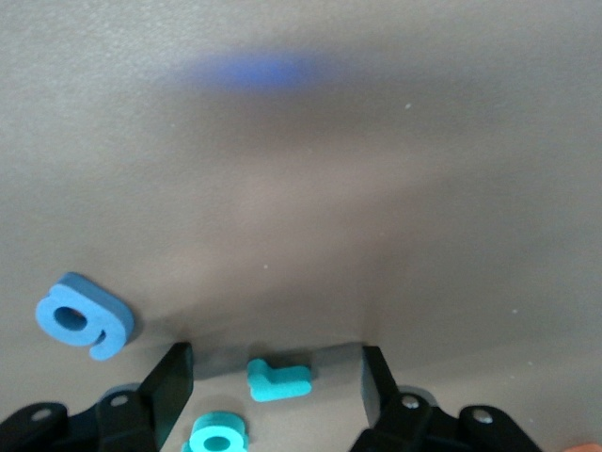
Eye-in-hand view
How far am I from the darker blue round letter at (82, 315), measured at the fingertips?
8.2 cm
